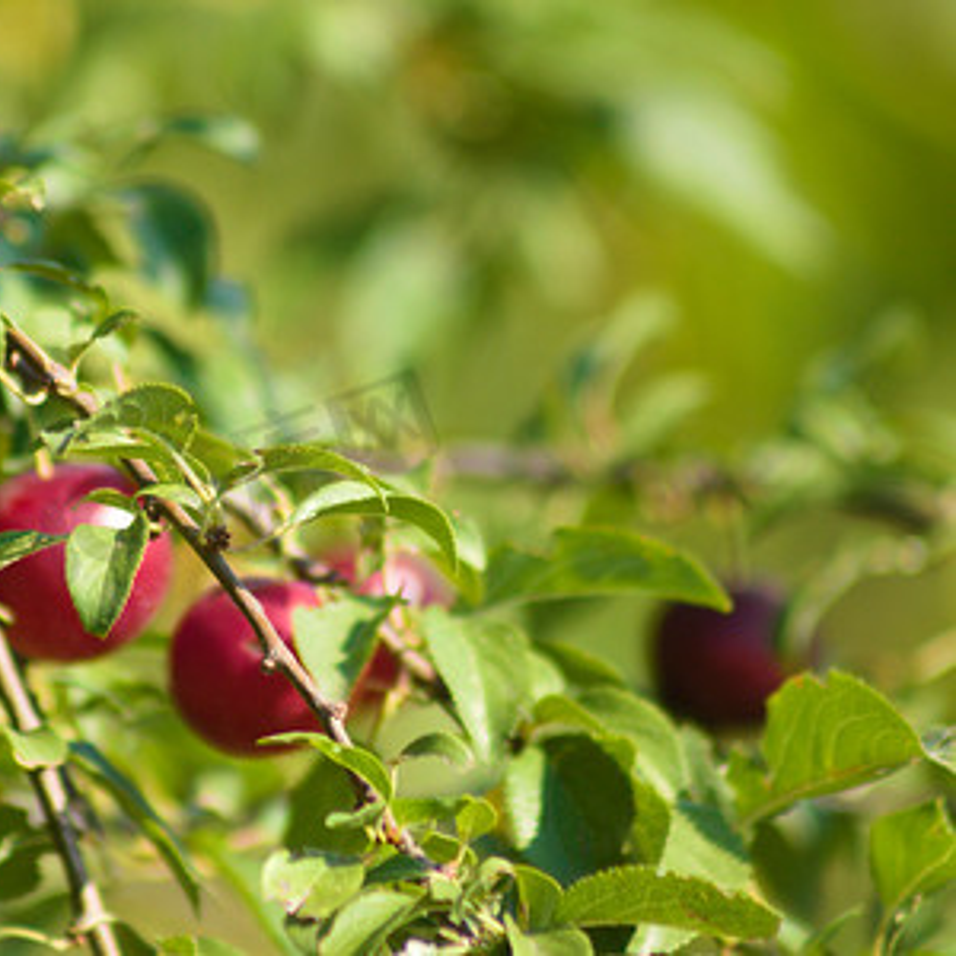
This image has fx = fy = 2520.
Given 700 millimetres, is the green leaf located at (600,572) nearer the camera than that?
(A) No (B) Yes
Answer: B
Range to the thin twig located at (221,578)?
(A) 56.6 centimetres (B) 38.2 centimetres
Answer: B
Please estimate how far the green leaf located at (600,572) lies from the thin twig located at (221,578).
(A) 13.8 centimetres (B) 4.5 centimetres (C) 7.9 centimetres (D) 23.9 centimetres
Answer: C
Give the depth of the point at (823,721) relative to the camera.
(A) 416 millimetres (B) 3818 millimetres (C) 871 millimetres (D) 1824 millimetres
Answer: A
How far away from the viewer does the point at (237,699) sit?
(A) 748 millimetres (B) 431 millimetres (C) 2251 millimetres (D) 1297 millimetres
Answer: B
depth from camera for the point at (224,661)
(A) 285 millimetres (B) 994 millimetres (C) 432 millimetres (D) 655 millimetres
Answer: C
